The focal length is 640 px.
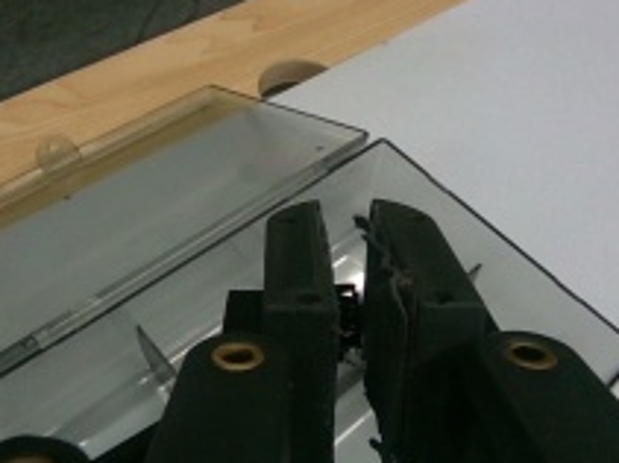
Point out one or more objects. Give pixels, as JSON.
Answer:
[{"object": "clear divided box", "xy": [547, 323]}]

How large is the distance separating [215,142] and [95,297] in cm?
10.6

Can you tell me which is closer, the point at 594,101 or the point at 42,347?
the point at 42,347

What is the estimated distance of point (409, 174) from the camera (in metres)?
0.255

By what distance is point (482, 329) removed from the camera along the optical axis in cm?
8.1

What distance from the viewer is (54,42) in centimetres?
131.7

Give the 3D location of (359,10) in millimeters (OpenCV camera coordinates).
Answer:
(33, -146, 423)

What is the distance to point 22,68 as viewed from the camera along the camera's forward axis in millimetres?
1262

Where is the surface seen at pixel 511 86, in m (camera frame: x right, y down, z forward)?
(0.112, -0.081, 0.358)

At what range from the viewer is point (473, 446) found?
7.7 centimetres

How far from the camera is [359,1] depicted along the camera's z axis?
429 millimetres

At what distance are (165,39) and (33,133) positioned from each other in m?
0.106

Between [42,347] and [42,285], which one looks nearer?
[42,347]

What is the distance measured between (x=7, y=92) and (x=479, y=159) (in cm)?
114.9

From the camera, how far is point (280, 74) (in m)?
0.380

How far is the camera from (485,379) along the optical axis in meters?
0.071

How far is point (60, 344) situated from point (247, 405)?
0.494 ft

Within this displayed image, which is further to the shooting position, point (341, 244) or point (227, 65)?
point (227, 65)
